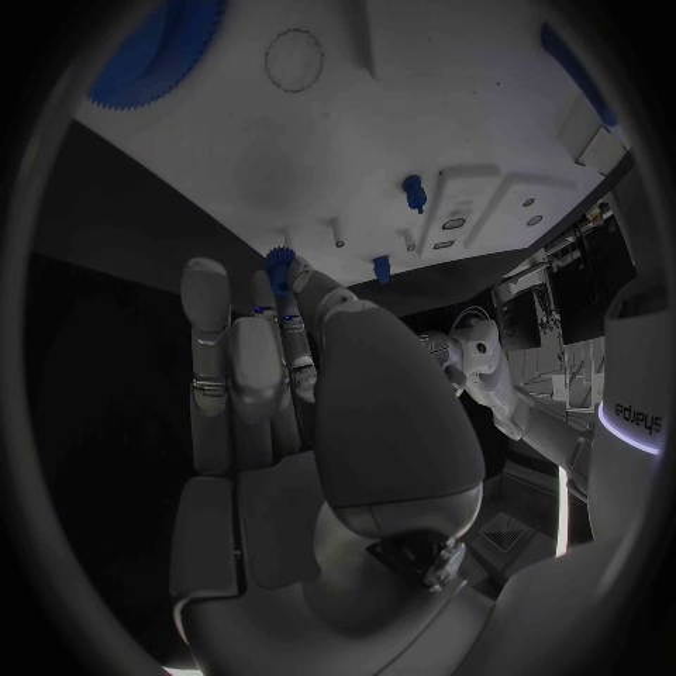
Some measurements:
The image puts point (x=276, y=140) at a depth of 7.3 cm.
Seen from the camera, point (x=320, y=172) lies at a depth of 9.9 cm.
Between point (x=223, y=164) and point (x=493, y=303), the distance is 172.5 cm.
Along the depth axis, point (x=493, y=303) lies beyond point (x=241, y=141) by 110.5 cm.
